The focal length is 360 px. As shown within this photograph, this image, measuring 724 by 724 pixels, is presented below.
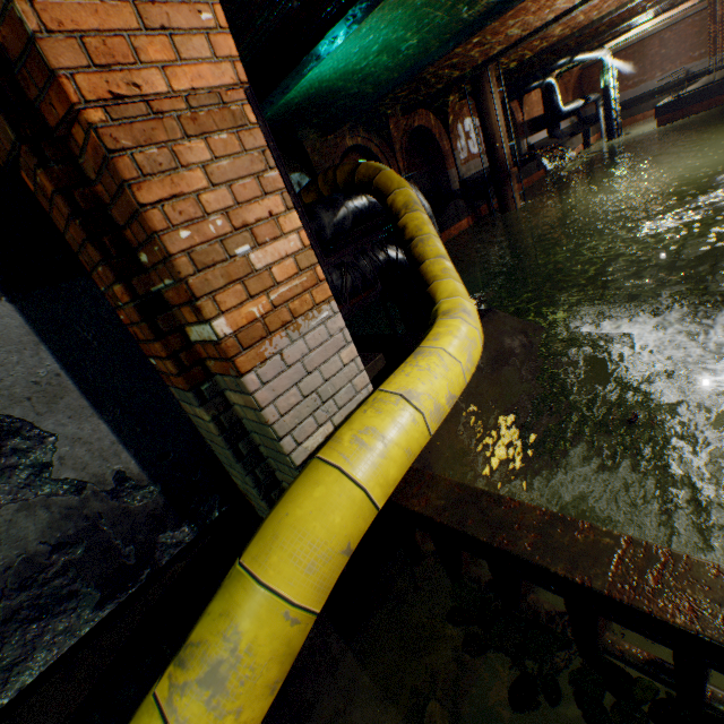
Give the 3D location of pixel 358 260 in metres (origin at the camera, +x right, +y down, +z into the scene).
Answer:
(-0.05, -1.26, 4.49)

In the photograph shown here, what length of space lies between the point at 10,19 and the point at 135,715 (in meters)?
2.35

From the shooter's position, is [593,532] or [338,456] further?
[338,456]

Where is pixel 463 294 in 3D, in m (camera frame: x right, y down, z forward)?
(0.88, -0.59, 3.16)

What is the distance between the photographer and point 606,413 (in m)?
2.83

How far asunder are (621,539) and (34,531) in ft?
8.14

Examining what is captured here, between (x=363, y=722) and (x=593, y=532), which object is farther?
(x=363, y=722)

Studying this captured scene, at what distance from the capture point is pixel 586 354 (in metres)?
3.26

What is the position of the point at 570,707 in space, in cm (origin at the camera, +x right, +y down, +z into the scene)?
(85, 141, 148)

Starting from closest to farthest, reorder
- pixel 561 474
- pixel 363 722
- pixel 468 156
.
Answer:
1. pixel 363 722
2. pixel 561 474
3. pixel 468 156

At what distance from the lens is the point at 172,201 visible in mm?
1409

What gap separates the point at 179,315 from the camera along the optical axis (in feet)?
5.59

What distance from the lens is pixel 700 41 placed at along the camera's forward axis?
2802cm

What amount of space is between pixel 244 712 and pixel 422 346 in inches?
72.7

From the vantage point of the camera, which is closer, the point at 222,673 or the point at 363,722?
the point at 222,673

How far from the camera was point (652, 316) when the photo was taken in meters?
12.4

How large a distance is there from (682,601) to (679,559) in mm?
135

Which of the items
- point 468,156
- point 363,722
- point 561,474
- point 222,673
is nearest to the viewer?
point 222,673

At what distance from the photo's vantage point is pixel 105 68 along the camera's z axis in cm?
122

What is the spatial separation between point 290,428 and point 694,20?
4512 centimetres

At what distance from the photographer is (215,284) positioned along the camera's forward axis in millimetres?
1531

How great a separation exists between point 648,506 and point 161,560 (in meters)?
2.79

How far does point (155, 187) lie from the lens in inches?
53.9
